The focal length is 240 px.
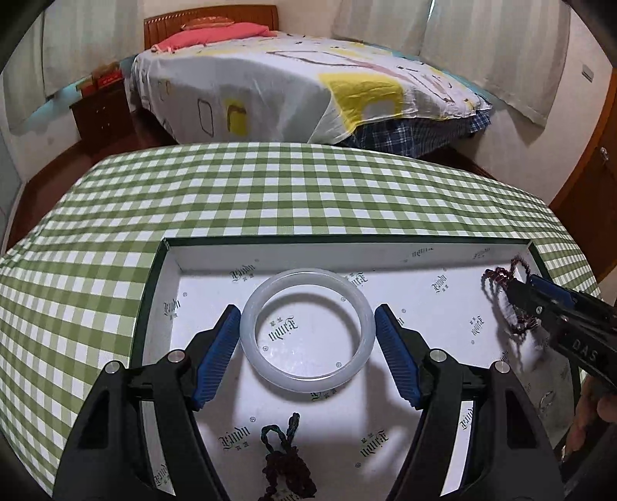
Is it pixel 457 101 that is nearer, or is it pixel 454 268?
pixel 454 268

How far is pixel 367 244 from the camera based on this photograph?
0.484 ft

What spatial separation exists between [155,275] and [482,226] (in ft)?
1.084

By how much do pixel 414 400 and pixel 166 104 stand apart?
116.9cm

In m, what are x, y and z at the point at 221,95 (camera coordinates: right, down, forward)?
(-0.195, -0.345, 0.430)

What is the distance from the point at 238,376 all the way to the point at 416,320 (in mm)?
120

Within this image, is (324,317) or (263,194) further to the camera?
(263,194)

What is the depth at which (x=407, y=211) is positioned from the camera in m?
0.233

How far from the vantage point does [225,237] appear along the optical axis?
13.6cm

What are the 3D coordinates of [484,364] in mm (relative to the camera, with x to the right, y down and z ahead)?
(131, 86, 125)

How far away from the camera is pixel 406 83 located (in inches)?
15.08

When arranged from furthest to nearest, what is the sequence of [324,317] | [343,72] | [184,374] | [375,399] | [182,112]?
[182,112] → [343,72] → [324,317] → [375,399] → [184,374]

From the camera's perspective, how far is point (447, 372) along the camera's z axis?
2.51 inches

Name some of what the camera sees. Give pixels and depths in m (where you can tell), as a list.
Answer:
- pale white bangle [307, 331]
- table [269, 192]: 0.234 m
- bed [292, 73]: 0.291 m
- shallow white box [169, 292]: 0.130 m
- dark knotted cord [283, 463]

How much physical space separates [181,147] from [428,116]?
59.5 centimetres

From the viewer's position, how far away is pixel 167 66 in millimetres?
616

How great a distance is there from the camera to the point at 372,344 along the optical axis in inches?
4.40

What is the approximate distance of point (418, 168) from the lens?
0.302 metres
